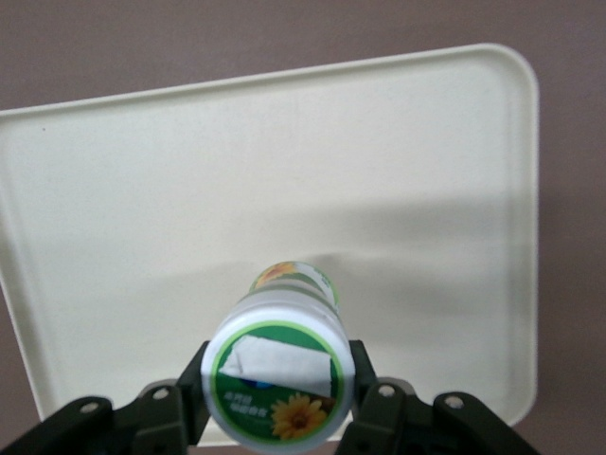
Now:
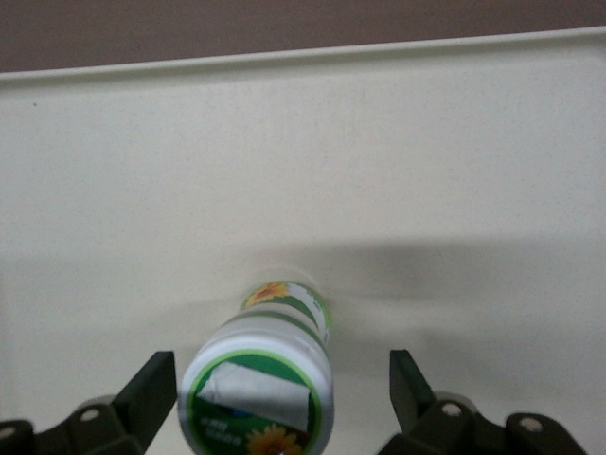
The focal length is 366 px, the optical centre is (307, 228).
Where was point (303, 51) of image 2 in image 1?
[247, 75]
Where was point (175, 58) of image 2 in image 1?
[148, 86]
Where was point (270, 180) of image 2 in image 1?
[231, 178]
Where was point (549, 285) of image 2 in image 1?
[451, 246]
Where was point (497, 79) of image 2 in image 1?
[401, 87]
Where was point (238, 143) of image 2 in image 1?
[203, 151]
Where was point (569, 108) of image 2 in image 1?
[459, 107]
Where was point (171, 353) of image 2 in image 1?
on the gripper
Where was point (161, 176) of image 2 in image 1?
[147, 180]
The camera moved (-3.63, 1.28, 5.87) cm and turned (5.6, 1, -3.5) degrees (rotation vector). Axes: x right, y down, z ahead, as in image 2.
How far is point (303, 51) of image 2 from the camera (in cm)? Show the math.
In image 1: (247, 75)
Lens distortion: small
With the camera's turn undone = (247, 75) rotated by (-5.6, -1, 3.5) degrees = (251, 112)
Disparity in y = 112 − 51 = 61 px
Pixels from centre = 112 − 228 = -116 px
Depth = (focal length × move down − pixels from centre × move ahead) ÷ disparity = (366 × 1.28 − (-116) × 5.87) ÷ 61 = (468.48 − (-680.92)) ÷ 61 = 1149.4 ÷ 61 = 18.8 cm
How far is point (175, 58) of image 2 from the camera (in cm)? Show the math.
In image 1: (148, 86)
Lens distortion: small
With the camera's turn undone = (148, 86) rotated by (-5.6, -1, 3.5) degrees = (154, 116)
Disparity in y = 116 − 58 = 58 px
Pixels from centre = 116 − 228 = -112 px
Depth = (focal length × move down − pixels from centre × move ahead) ÷ disparity = (366 × 1.28 − (-112) × 5.87) ÷ 58 = (468.48 − (-657.44)) ÷ 58 = 1125.92 ÷ 58 = 19.4 cm
